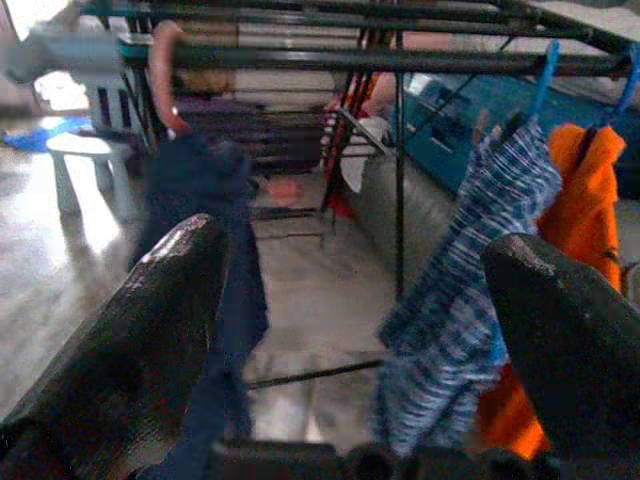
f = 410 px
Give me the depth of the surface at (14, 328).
About 42.0in from the camera.
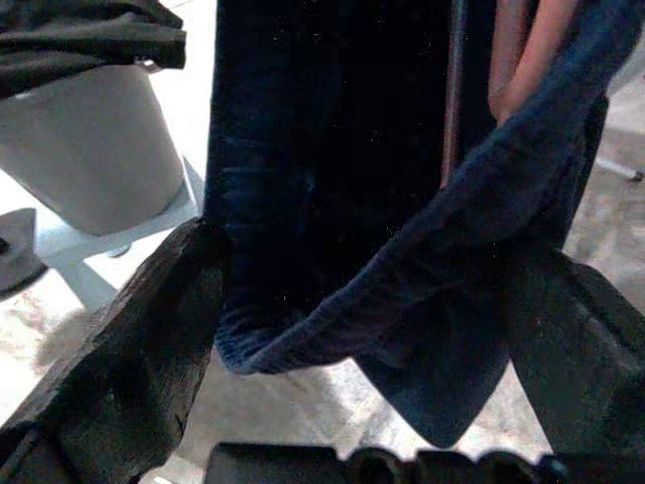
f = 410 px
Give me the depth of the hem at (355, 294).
About 3.2in from the camera.
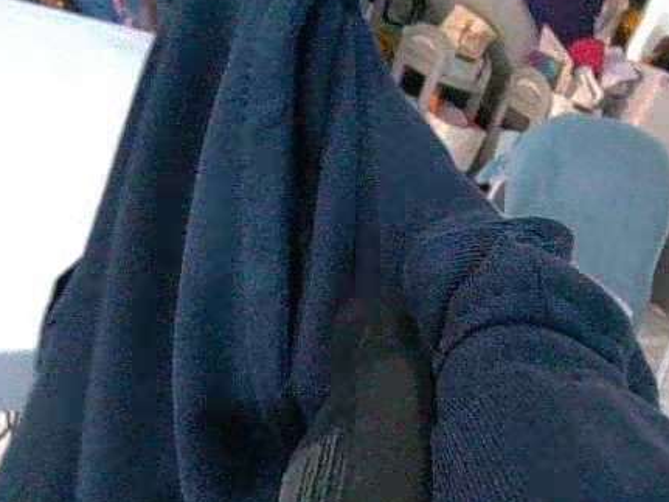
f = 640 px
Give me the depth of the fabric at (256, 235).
About 3.8in from the camera.
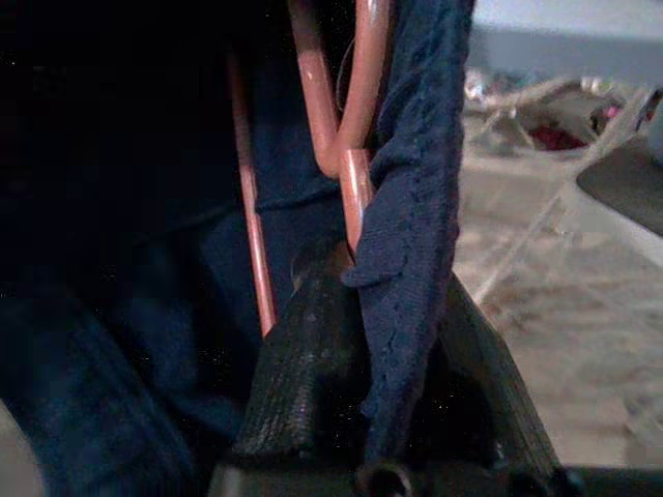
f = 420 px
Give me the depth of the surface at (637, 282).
About 42.7in from the camera.
